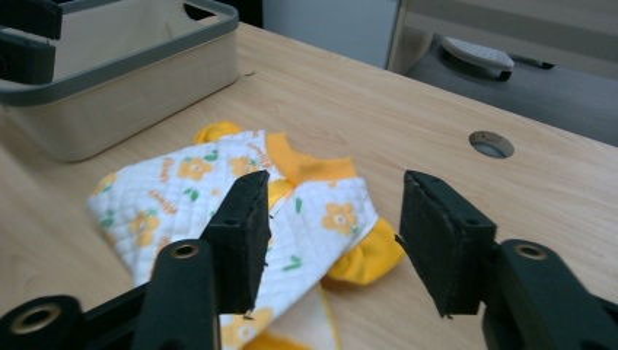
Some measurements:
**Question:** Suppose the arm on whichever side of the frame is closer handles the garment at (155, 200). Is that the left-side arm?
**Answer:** yes

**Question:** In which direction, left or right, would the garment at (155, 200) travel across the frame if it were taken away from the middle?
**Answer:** left

